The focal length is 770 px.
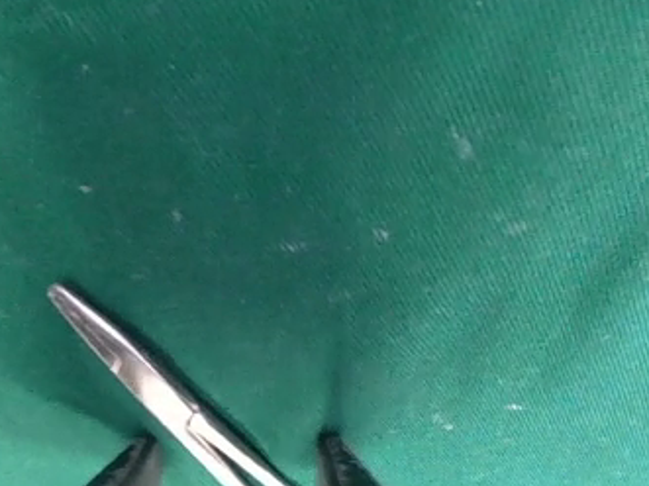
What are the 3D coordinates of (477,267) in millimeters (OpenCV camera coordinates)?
(21, 4, 107)

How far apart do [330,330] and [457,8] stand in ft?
0.175

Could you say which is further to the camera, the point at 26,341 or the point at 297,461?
the point at 297,461

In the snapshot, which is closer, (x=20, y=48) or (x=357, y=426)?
(x=20, y=48)

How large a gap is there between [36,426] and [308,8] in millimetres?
93

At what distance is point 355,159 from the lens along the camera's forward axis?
0.092 meters

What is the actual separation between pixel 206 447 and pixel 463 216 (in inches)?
2.68

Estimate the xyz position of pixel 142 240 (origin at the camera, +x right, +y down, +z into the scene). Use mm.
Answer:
(-24, 0, 99)

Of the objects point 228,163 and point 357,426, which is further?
point 357,426

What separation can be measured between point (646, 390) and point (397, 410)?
0.143ft

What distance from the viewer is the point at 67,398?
0.126m

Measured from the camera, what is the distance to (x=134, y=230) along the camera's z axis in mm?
98

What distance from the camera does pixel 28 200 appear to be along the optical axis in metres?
0.093

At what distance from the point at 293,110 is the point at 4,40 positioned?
31 millimetres

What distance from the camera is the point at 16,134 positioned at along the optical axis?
86 mm

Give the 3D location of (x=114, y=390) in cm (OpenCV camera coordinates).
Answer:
(-3.5, 2.5, 12.5)

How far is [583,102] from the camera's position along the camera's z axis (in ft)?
0.288

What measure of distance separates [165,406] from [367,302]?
0.041m

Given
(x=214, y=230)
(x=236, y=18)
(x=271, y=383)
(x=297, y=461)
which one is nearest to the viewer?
(x=236, y=18)

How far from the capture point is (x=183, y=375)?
12.3 centimetres

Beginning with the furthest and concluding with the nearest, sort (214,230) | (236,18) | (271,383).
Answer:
(271,383) > (214,230) > (236,18)

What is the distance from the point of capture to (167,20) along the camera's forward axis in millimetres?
78

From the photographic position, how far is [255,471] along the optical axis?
145mm
